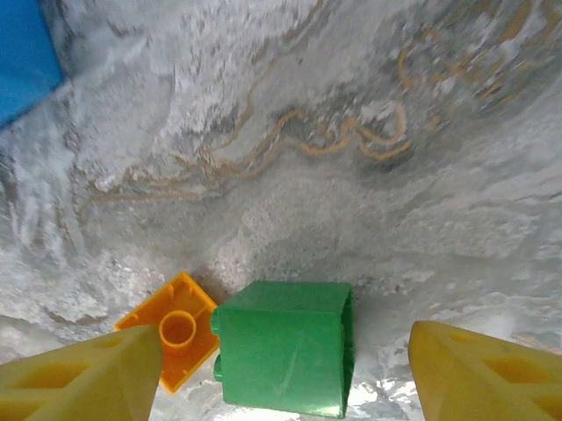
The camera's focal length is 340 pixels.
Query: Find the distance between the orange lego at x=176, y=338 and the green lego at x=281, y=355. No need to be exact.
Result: 0.05 metres
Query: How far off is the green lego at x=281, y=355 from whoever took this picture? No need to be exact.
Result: 0.10 metres
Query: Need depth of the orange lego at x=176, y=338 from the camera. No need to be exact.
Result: 0.13 metres
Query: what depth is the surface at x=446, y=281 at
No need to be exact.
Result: 0.12 metres
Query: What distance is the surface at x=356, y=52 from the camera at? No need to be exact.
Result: 0.12 metres
